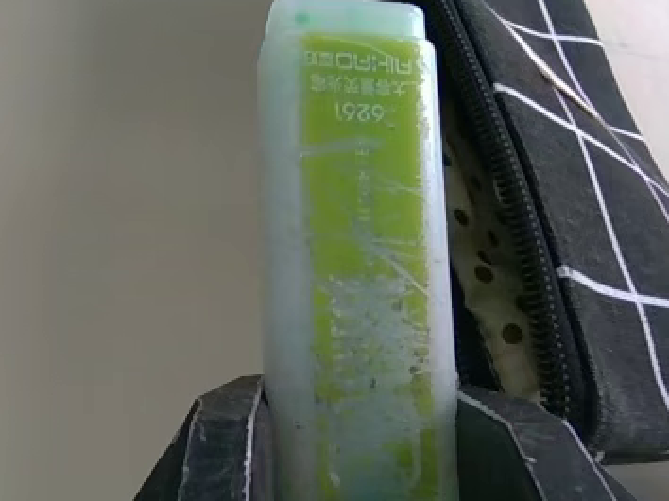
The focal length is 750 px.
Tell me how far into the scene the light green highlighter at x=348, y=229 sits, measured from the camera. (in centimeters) 9.7 cm
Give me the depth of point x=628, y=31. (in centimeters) 27.3 cm
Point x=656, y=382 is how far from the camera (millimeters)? 150 mm
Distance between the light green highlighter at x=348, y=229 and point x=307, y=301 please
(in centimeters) 1.1 cm
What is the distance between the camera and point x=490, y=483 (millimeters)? 81 mm
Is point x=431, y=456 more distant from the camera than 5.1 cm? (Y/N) Y
